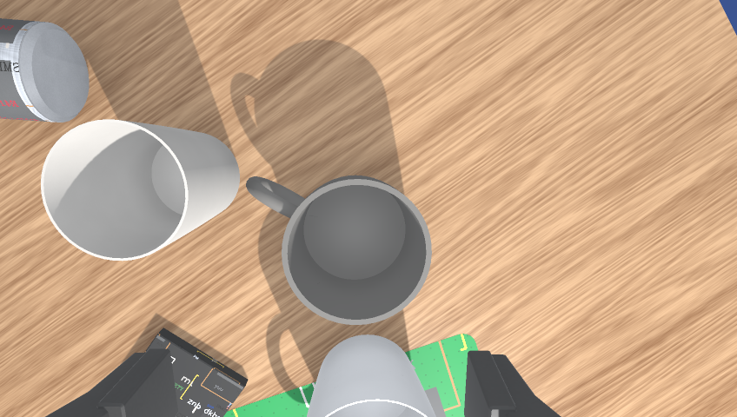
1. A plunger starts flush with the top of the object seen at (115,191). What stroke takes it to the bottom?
116 mm
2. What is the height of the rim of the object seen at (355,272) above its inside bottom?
75 mm
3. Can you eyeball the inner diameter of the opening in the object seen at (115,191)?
72 mm
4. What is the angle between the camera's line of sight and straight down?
9°
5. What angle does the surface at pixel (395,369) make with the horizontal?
86°
